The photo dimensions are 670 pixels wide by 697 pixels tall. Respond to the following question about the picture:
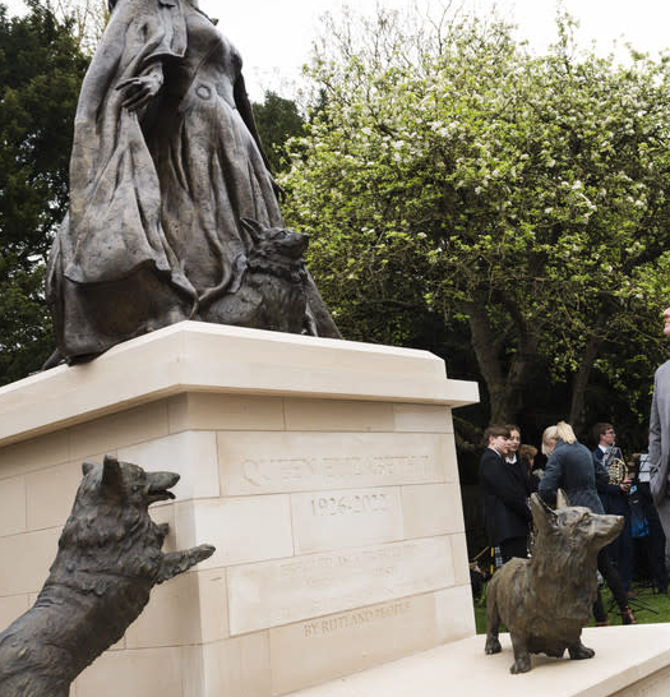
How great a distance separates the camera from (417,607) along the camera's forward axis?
15.2 feet

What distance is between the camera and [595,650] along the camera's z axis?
4.26 meters

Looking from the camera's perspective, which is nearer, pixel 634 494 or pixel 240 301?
pixel 240 301

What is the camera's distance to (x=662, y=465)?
194 inches

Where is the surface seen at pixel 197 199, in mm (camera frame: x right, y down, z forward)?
(-743, -802, 4944)

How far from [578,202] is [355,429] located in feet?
33.6

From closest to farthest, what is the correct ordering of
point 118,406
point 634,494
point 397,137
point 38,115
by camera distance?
point 118,406 < point 634,494 < point 397,137 < point 38,115

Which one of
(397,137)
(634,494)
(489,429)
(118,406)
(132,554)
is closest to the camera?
(132,554)

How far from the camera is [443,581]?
191 inches

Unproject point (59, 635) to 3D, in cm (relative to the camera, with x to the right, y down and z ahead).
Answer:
(-93, 97, 313)

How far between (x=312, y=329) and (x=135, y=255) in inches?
48.4

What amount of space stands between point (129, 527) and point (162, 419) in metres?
0.63

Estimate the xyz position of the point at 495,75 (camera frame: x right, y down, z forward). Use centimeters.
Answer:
(278, -471, 1571)

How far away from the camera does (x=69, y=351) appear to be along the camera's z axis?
434cm

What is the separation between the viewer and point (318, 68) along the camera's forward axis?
57.4 feet

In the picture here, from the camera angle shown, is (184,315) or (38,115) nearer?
(184,315)

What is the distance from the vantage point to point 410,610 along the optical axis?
457 centimetres

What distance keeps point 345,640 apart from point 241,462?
973 mm

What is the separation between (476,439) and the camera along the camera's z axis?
678 inches

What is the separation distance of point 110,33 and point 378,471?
2.71m

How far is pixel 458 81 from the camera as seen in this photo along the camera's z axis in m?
15.4

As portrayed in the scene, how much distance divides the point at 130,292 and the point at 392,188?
10584 mm

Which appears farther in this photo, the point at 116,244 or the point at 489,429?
the point at 489,429
